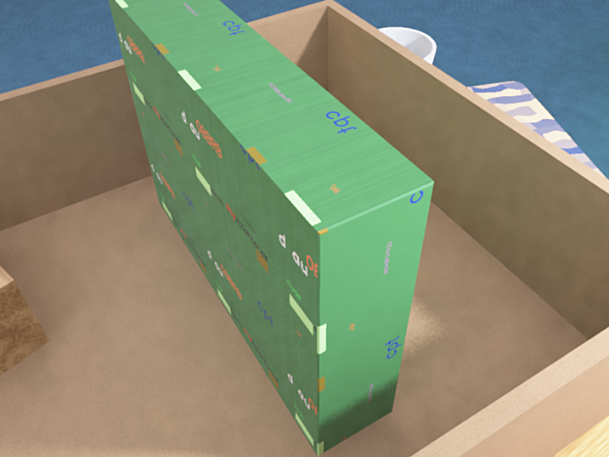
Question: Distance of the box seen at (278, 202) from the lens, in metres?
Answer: Approximately 0.250 m.

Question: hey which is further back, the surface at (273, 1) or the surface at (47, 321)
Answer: The surface at (273, 1).

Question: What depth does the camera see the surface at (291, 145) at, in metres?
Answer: Approximately 0.263 m.

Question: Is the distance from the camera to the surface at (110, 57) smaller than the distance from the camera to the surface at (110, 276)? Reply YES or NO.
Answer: NO.

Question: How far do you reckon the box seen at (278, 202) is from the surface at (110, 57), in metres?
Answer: Approximately 2.139 m.

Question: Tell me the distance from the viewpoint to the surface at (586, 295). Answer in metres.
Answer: Approximately 0.398 m.

